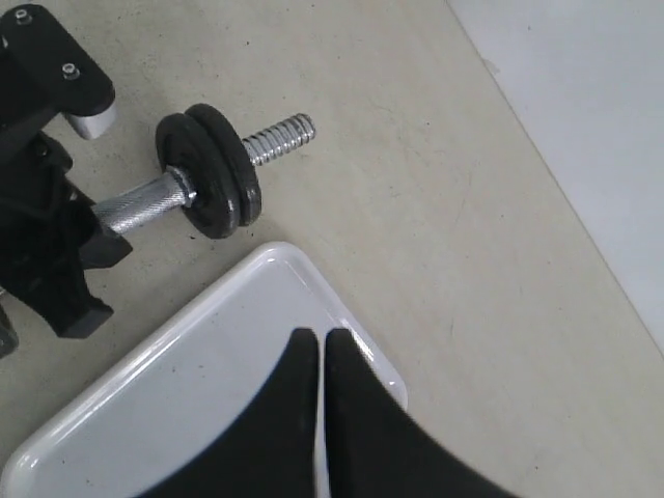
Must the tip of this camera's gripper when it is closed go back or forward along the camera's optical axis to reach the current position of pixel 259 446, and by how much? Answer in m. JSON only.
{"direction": "back", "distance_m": 0.050}

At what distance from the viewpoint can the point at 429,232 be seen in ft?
1.619

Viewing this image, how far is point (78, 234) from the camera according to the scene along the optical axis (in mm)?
269

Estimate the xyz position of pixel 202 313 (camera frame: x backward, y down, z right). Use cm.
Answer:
(-39.6, 6.7, -9.8)

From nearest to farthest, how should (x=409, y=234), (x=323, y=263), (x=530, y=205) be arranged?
(x=323, y=263), (x=409, y=234), (x=530, y=205)

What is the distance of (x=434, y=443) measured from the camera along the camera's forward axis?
7.1cm

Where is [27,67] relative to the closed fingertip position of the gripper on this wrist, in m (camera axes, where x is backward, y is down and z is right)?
(-0.085, -0.095, -0.120)

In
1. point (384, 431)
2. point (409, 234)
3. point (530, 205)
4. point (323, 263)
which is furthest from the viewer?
point (530, 205)

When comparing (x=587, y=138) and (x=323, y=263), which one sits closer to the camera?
(x=323, y=263)

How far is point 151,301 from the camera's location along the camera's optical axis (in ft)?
1.254

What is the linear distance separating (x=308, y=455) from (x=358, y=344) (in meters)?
0.381

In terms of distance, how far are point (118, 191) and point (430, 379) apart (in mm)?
310

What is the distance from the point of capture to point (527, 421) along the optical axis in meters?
0.505

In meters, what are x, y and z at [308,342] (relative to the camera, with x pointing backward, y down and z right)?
(-0.106, 0.024, -0.004)

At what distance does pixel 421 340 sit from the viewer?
0.471 metres

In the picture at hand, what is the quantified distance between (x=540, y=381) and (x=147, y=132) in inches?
17.22

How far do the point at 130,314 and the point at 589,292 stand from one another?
1.551 ft

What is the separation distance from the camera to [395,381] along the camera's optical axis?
45.3cm

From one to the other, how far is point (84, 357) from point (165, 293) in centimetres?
6.8

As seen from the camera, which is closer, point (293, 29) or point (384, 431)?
point (384, 431)

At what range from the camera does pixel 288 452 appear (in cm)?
6.9

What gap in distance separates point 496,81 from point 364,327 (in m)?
0.309

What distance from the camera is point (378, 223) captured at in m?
0.472

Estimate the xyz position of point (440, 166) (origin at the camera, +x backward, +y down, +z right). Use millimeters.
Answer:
(-511, -61, 110)

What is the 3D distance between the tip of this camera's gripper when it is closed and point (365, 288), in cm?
33.8

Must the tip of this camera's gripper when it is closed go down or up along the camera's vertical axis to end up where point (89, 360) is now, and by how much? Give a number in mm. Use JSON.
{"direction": "down", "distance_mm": 61}
